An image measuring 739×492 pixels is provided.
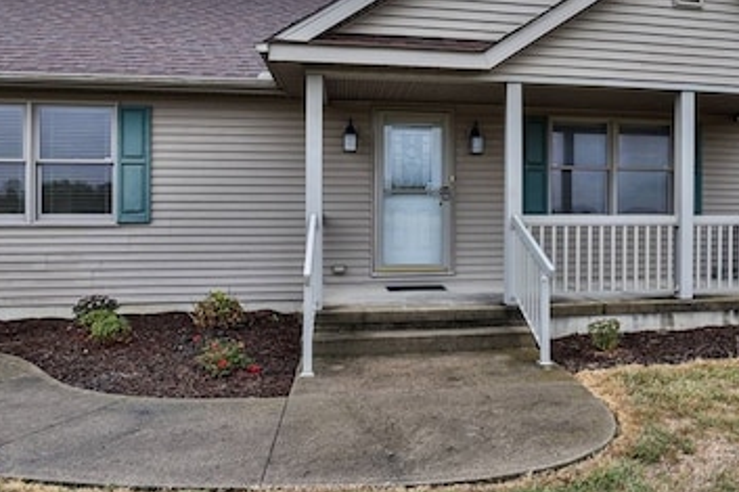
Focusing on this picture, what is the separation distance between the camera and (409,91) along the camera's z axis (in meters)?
6.96

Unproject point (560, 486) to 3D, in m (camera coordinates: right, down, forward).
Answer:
(0.97, 1.21, 3.03)

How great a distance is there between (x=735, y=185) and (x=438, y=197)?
4.47 metres

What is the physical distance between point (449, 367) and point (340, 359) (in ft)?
3.27

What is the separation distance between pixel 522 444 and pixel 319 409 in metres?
1.46

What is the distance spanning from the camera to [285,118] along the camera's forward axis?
25.8ft

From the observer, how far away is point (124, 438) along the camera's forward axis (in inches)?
158

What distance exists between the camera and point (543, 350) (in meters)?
5.16

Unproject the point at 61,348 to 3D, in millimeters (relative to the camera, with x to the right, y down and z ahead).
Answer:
(-2869, 964, 6538)

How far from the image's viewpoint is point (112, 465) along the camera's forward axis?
3607 millimetres

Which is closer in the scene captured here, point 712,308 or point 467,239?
point 712,308

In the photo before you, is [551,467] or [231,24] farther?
[231,24]

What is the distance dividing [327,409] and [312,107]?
2983 mm

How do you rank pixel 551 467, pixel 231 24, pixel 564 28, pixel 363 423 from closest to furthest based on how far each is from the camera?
pixel 551 467
pixel 363 423
pixel 564 28
pixel 231 24

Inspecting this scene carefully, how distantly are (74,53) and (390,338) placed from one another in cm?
521

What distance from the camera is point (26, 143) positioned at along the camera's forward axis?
7.87 m

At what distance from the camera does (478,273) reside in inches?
306

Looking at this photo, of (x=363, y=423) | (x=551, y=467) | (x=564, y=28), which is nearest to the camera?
(x=551, y=467)

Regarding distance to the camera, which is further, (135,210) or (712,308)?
(135,210)

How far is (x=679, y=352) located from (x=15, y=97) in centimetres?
775

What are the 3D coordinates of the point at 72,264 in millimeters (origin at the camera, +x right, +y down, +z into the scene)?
(-3416, 201, 7989)

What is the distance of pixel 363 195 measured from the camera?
7.75 m

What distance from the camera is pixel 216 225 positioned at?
26.1 ft
